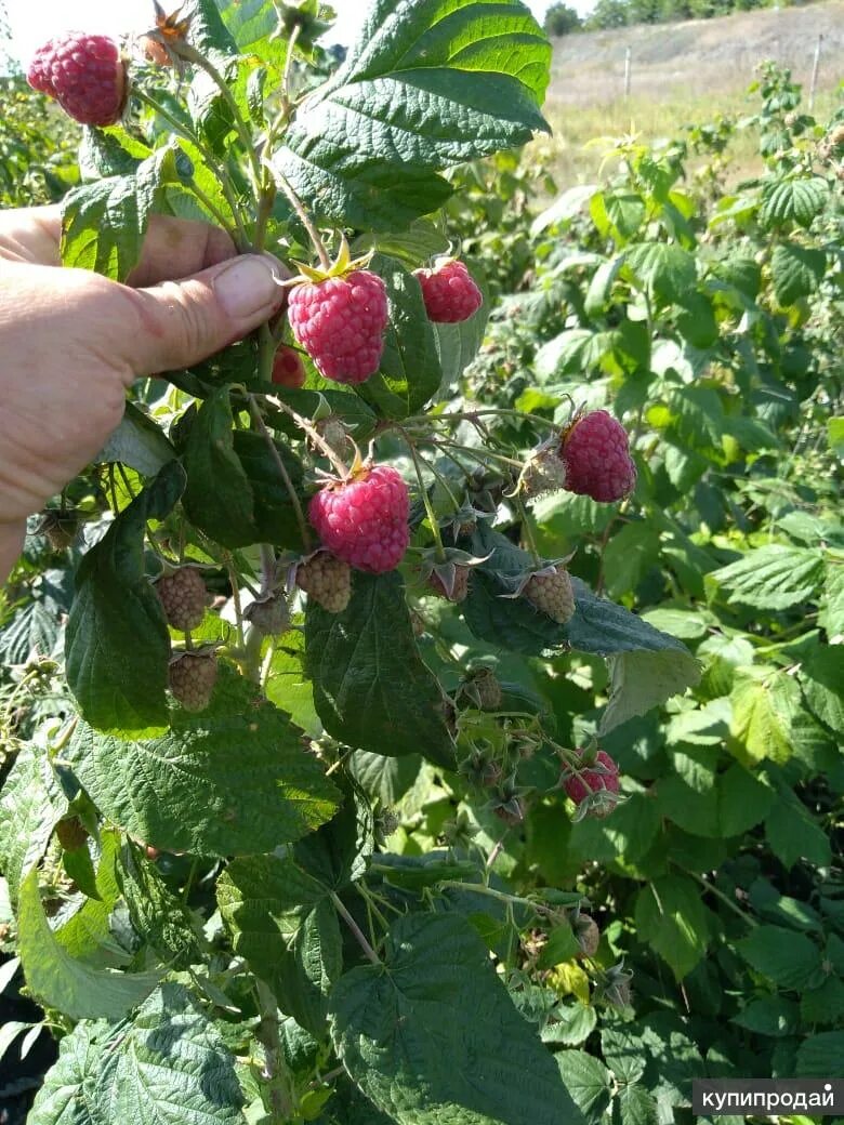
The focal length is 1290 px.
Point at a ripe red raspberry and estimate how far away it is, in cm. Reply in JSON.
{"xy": [341, 325], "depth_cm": 27.4}
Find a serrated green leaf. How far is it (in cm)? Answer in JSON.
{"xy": [208, 777], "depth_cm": 31.8}
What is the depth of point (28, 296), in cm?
30.2
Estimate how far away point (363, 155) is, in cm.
29.1
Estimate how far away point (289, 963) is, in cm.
35.8
